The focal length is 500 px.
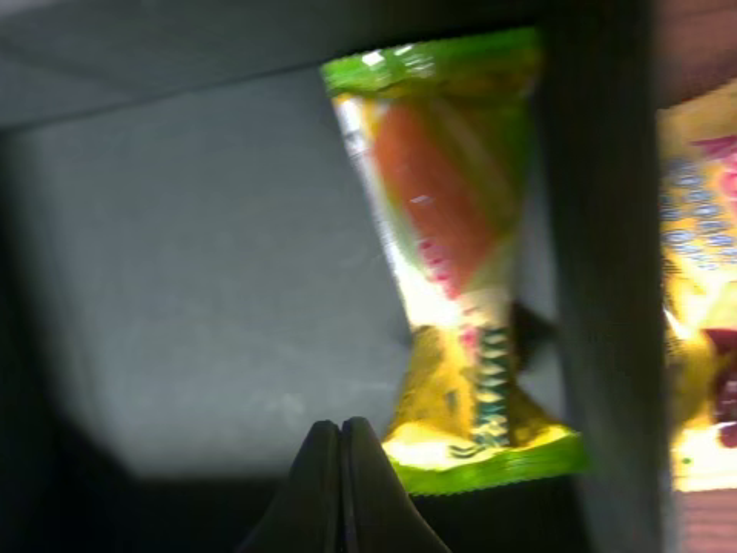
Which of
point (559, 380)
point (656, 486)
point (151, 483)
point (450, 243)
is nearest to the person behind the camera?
point (656, 486)

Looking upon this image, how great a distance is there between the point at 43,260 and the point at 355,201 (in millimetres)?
122

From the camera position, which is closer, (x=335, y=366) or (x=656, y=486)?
(x=656, y=486)

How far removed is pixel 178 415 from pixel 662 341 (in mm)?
164

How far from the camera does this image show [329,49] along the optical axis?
13.9cm

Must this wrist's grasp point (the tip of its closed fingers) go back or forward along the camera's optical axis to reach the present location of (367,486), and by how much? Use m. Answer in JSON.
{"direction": "back", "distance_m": 0.028}

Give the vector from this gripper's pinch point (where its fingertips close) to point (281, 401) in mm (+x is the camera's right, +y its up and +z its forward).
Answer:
(-25, -11, 86)

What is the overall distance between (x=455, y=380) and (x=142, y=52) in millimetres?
114

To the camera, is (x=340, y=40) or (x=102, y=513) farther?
(x=102, y=513)

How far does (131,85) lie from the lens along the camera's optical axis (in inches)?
5.54

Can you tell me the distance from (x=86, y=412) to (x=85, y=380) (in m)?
0.01

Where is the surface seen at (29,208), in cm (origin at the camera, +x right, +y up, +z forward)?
(-12.7, 2.6, 17.7)

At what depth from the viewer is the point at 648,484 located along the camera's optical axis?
0.10 m

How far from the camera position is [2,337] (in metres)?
0.17

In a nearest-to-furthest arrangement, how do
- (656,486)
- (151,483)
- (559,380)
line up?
1. (656,486)
2. (559,380)
3. (151,483)

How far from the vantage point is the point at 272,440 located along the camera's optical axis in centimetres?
18.5

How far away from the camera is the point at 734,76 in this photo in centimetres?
14.7

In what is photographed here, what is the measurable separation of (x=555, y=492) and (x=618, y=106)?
0.13m

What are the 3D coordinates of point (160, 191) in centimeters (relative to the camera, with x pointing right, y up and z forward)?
(-7.3, 3.0, 17.0)

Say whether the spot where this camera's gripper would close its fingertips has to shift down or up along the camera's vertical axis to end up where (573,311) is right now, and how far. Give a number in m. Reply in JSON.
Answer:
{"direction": "up", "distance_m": 0.025}

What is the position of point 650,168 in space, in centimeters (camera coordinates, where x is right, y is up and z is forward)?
(4.5, 1.7, 8.2)

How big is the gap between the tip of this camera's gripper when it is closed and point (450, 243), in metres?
0.06

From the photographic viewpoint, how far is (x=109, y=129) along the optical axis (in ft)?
0.55

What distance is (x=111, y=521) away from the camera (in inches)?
7.91

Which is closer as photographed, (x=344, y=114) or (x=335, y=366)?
(x=344, y=114)

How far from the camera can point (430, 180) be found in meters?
0.13

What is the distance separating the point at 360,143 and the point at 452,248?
38mm
